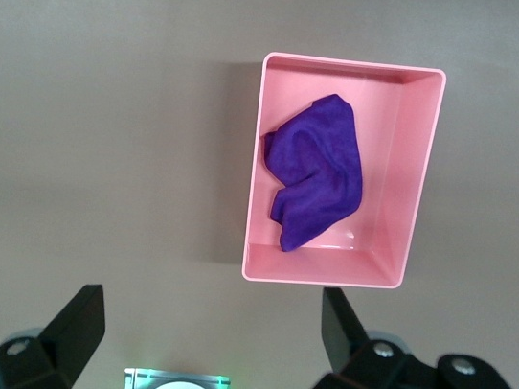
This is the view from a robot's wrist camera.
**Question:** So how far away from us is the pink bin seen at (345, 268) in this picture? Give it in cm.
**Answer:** 58.0 cm

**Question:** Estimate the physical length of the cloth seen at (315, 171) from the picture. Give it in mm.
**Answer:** 208 mm

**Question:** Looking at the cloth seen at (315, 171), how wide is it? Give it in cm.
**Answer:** 13.7 cm

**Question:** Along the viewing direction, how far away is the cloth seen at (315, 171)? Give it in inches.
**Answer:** 22.3 in

